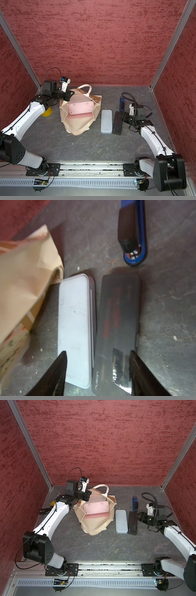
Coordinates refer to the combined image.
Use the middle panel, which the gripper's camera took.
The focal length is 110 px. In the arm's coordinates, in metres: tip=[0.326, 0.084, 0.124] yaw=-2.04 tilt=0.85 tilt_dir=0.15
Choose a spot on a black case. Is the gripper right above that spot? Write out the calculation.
Black case: at (119, 318)
Where the gripper would land: (128, 341)
Error right in the picture ≈ -0.014 m
Error up in the picture ≈ 0.032 m
Picture right, in the arm's axes = (cos(yaw), sin(yaw)) = (cos(-2.04), sin(-2.04)) = (-0.452, -0.892)
Picture up, in the arm's axes = (-sin(yaw), cos(yaw)) = (0.892, -0.452)
Move = error right × picture right + error up × picture up = -0.014 × (-0.452, -0.892) + 0.032 × (0.892, -0.452) = (0.035, -0.002) m
New position = tip + move = (0.326, 0.084) + (0.035, -0.002) = (0.361, 0.082) m
Length of the move = √(0.035² + (-0.002)²) = 0.035 m
Lined up (within 0.02 m)? 0.035 ≥ 0.02, so no
